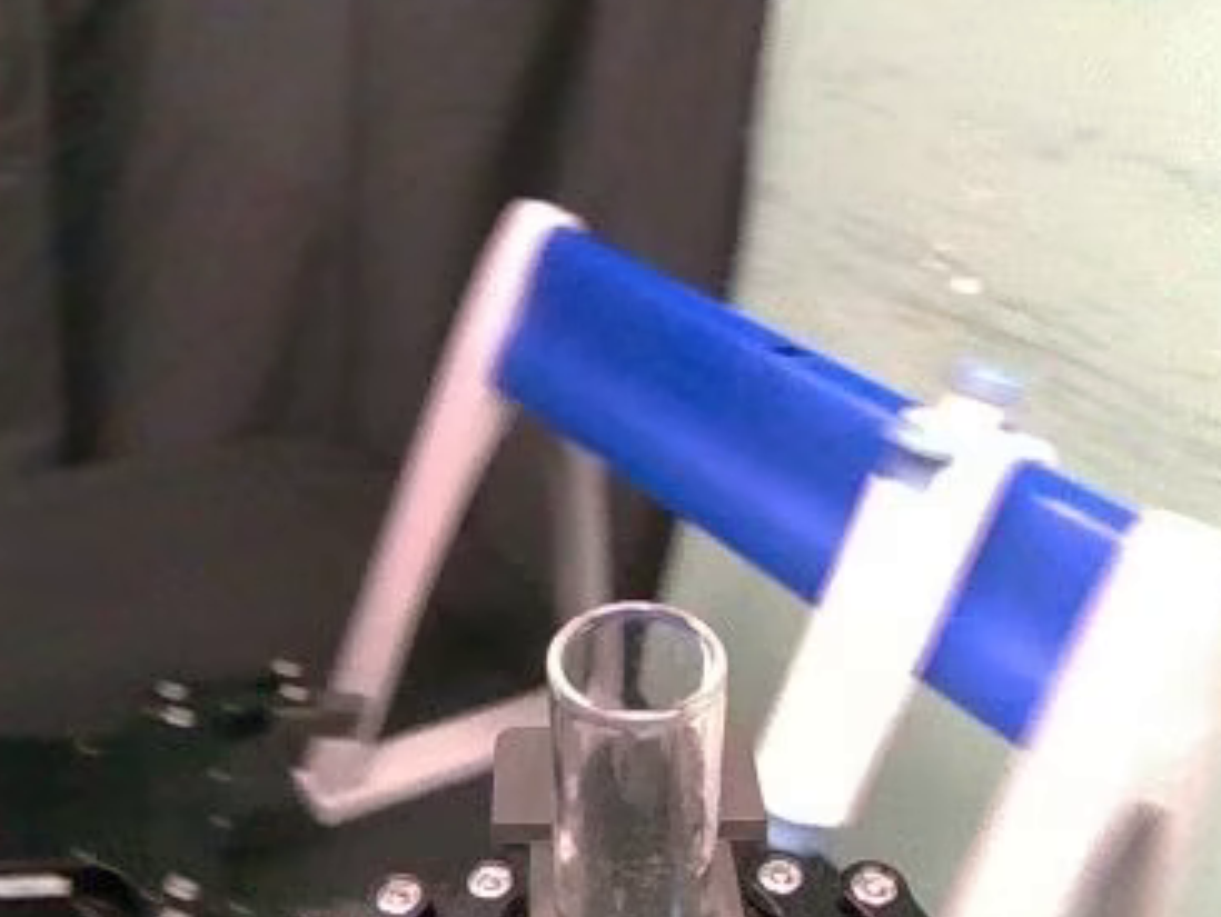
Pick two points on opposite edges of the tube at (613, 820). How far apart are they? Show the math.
True span ≈ 1.6 cm
Endpoints: (555, 820), (715, 820)
Apparent span = 715 − 555 = 160 px
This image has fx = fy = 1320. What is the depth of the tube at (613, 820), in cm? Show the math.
Distance = focal length × true span / apparent span = 1320 × 1.6 / 160 = 13.2 cm
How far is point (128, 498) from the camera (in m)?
0.823
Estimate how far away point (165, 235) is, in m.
0.837
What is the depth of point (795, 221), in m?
0.975
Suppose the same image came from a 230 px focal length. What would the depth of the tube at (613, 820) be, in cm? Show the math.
Distance = focal length × true span / apparent span = 230 × 1.6 / 160 = 2.3 cm
